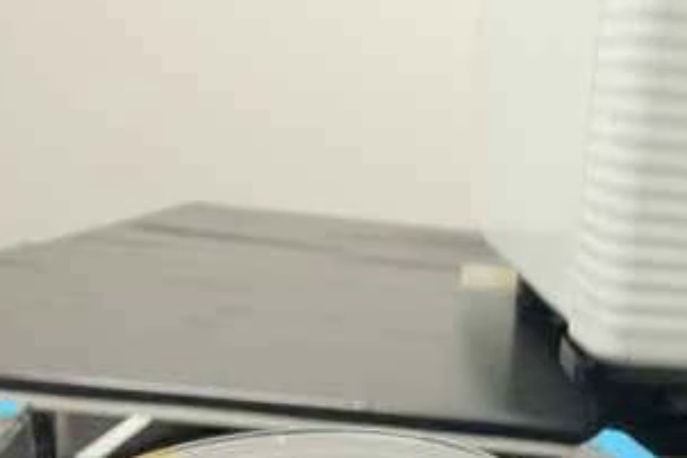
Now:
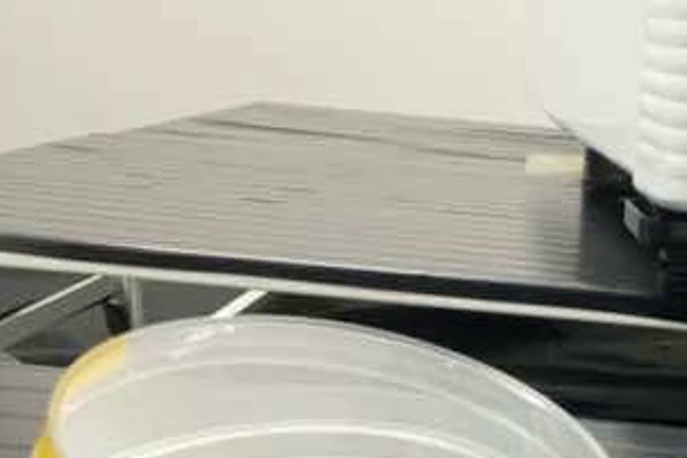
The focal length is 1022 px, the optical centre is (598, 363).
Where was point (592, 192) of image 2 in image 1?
[524, 314]
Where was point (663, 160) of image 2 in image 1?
[597, 315]
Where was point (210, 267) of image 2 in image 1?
[149, 400]
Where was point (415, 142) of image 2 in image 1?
[349, 252]
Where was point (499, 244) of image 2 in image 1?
[436, 371]
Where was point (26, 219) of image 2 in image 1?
out of view
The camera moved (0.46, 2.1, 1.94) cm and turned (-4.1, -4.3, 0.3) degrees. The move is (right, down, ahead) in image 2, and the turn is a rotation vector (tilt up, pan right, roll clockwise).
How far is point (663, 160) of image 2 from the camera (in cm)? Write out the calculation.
Match in image 1: (597, 315)
Lens distortion: small
Without the rotation = (597, 315) rotated by (4.1, 4.3, -0.3) degrees = (674, 241)
Parallax in y = 241 - 160 = 81 px
Pixels from centre = 241 - 363 = -122 px
Depth = (focal length * move down - pixels from centre * move ahead) / parallax = (1022 * 2.1 - (-122) * 1.94) / 81 = (2146.2 - (-236.68)) / 81 = 2382.88 / 81 = 29.4 cm
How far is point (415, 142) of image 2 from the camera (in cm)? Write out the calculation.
Match in image 1: (349, 252)
Lens distortion: small
Without the rotation = (349, 252) rotated by (4.1, 4.3, -0.3) degrees = (426, 181)
Parallax in y = 181 - 142 = 39 px
Pixels from centre = 181 - 363 = -182 px
Depth = (focal length * move down - pixels from centre * move ahead) / parallax = (1022 * 2.1 - (-182) * 1.94) / 39 = (2146.2 - (-353.08)) / 39 = 2499.28 / 39 = 64.1 cm
